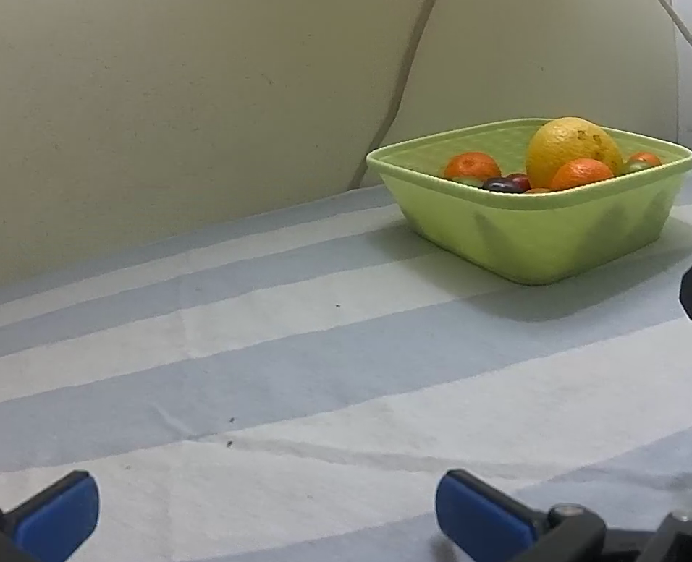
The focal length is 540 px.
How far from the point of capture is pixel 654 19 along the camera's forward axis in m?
0.513

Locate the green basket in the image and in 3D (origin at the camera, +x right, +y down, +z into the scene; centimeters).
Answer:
(537,238), at (9.5, -2.3, 25.6)

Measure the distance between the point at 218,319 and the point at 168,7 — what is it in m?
0.297

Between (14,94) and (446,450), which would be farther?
(14,94)

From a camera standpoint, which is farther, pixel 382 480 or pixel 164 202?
pixel 164 202

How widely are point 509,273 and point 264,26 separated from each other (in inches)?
12.30

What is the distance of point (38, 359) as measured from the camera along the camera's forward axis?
0.976 feet

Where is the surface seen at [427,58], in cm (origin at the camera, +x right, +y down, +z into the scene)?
(8.2, -21.4, 48.5)

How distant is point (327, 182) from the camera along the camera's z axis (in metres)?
0.514

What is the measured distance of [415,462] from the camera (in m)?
0.183

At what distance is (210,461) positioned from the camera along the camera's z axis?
19.7 centimetres

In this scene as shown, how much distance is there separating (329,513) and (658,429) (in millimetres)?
126

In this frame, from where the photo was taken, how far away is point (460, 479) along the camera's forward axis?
12.9 cm

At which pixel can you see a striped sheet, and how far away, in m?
(262,361), 0.254 m

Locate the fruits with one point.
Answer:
(570, 151)

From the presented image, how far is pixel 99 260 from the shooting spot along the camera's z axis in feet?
1.508

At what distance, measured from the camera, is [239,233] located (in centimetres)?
44.5

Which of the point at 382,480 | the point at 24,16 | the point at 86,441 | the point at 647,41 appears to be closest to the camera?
the point at 382,480

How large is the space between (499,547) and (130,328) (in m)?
0.268

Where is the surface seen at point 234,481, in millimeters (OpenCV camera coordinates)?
(-40, 73, 186)
